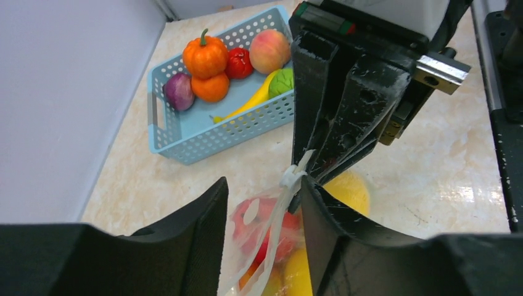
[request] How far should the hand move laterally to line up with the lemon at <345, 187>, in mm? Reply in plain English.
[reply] In the left-right direction, the lemon at <345, 187> is displaced from the claw by 85 mm right.
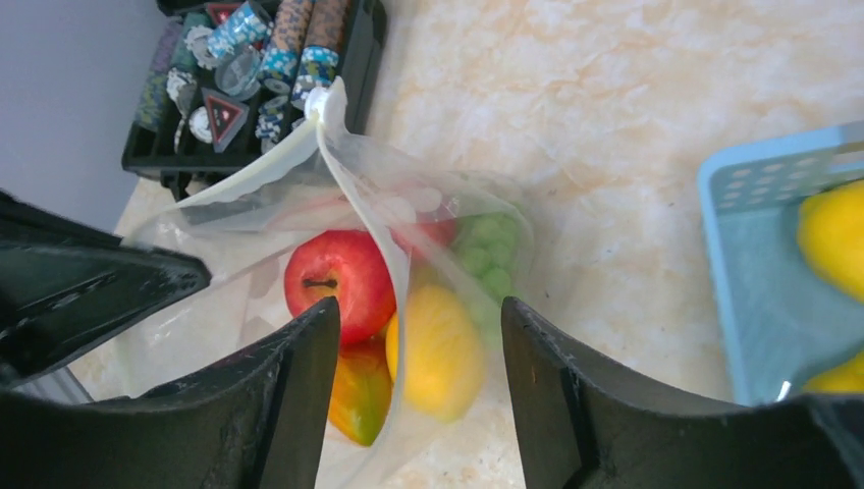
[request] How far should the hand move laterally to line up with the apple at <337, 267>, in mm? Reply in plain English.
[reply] In the left-right direction, the apple at <337, 267> is displaced from the claw by 54 mm left.
